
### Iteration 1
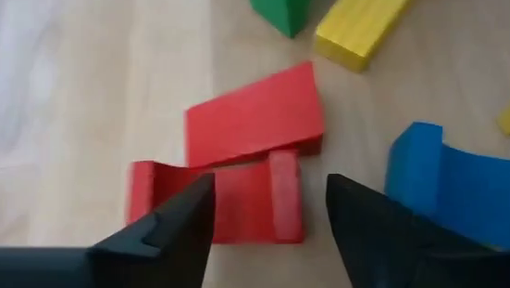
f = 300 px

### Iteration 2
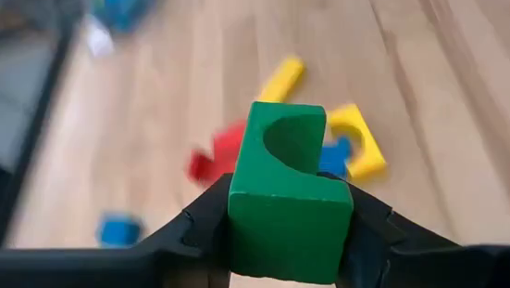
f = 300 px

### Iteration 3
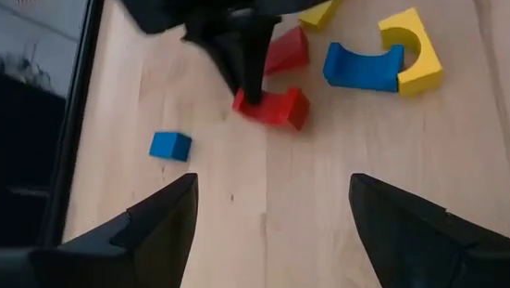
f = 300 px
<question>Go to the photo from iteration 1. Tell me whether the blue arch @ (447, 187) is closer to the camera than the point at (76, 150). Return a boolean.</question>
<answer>True</answer>
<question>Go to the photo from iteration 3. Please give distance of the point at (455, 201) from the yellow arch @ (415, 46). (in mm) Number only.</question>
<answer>125</answer>
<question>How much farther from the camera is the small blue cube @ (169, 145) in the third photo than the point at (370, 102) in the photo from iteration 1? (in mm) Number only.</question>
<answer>196</answer>
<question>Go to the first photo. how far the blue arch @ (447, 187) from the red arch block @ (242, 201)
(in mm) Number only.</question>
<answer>70</answer>
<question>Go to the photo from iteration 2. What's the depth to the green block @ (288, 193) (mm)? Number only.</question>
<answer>74</answer>
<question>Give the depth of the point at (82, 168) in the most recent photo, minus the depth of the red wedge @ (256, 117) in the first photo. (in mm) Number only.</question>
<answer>295</answer>
